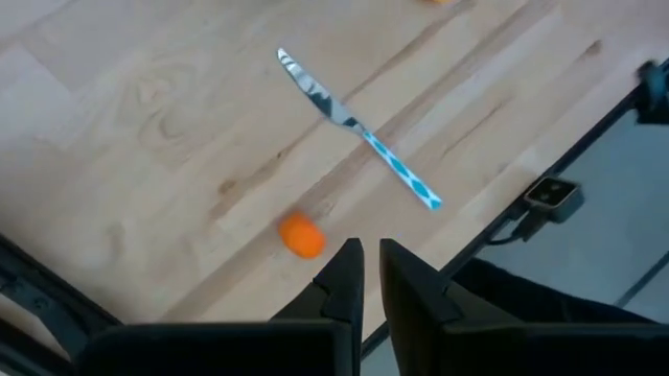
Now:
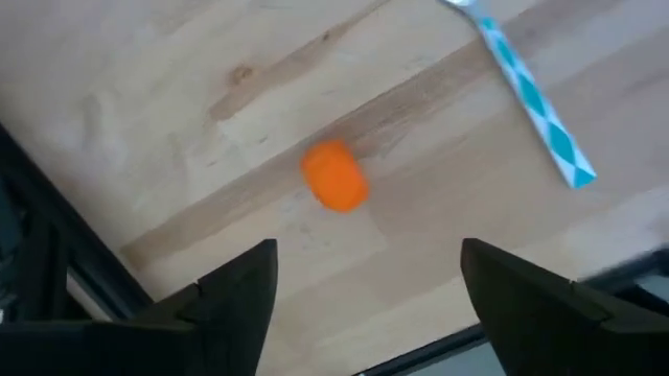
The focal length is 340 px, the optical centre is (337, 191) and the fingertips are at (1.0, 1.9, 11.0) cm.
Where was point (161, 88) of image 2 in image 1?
[170, 206]
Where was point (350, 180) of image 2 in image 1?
[313, 236]
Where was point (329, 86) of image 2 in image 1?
[286, 182]
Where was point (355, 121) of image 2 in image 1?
[306, 200]
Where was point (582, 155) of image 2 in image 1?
[432, 191]
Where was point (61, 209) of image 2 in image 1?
[98, 316]
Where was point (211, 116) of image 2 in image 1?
[211, 216]
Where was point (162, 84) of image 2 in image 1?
[170, 203]
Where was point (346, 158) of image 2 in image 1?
[305, 223]
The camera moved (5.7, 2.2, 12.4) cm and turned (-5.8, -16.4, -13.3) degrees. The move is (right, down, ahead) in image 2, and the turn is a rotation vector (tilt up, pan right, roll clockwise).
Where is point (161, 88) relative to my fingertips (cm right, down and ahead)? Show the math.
Match in image 1: (170, 206)
Lens distortion: small
Without the rotation = (170, 206) rotated by (5.8, 16.4, 13.3) degrees = (282, 147)
Disparity in x = 282 - 161 = 121 px
Pixels from centre = 282 - 337 = -55 px
Depth = (focal length * move right - pixels from centre * move ahead) / disparity = (340 * 5.7 - (-55) * 12.4) / 121 = (1938 - (-682)) / 121 = 2620 / 121 = 21.7 cm
Right of the camera = (x - centre x) * depth / focal length = (161 - 337) * 21.7 / 340 = -11.2 cm
Down from the camera = (y - centre y) * depth / focal length = (88 - 191) * 21.7 / 340 = -6.6 cm
From the fingertips = (right, down, depth) - fingertips = (-11.2, -6.6, 21.7) - (1.0, 1.9, 11.0) = (-12.2, -8.5, 10.7) cm
If I closed now, would that point be between the fingertips? no
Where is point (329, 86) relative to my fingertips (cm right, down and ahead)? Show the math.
Match in image 1: (286, 182)
Lens distortion: small
Without the rotation = (286, 182) rotated by (5.8, 16.4, 13.3) degrees = (391, 147)
Disparity in x = 391 - 329 = 62 px
Pixels from centre = 391 - 337 = 54 px
Depth = (focal length * move right - pixels from centre * move ahead) / disparity = (340 * 5.7 - 54 * 12.4) / 62 = (1938 - 669.6) / 62 = 1268.4 / 62 = 20.5 cm
Right of the camera = (x - centre x) * depth / focal length = (329 - 337) * 20.5 / 340 = -0.5 cm
Down from the camera = (y - centre y) * depth / focal length = (86 - 191) * 20.5 / 340 = -6.3 cm
From the fingertips = (right, down, depth) - fingertips = (-0.5, -6.3, 20.5) - (1.0, 1.9, 11.0) = (-1.5, -8.2, 9.5) cm
If I closed now, would that point be between the fingertips? no
